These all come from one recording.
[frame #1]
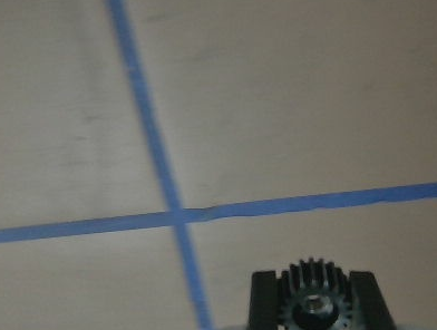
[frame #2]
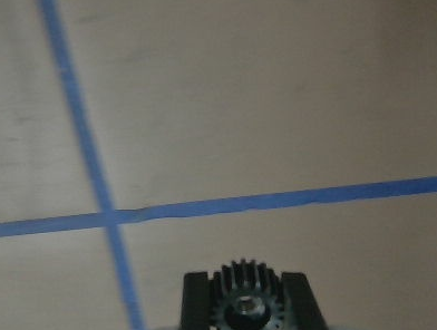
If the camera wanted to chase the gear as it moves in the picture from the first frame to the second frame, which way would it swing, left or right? left
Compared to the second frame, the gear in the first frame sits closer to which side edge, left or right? right
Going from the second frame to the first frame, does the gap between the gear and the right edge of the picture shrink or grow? shrink
